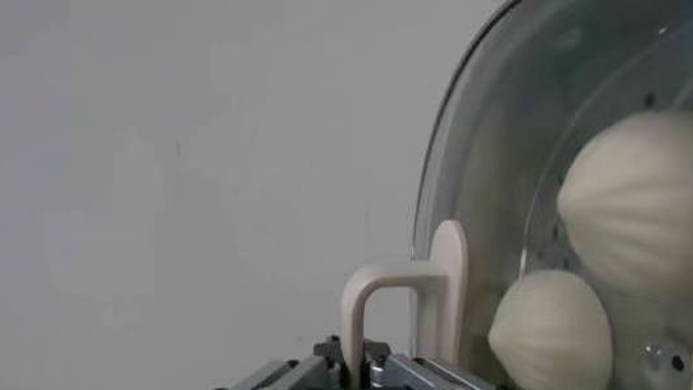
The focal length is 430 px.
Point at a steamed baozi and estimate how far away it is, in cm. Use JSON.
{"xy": [549, 332], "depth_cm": 23.3}
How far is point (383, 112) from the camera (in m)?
0.502
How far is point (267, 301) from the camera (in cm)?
52.2
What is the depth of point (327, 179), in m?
0.509
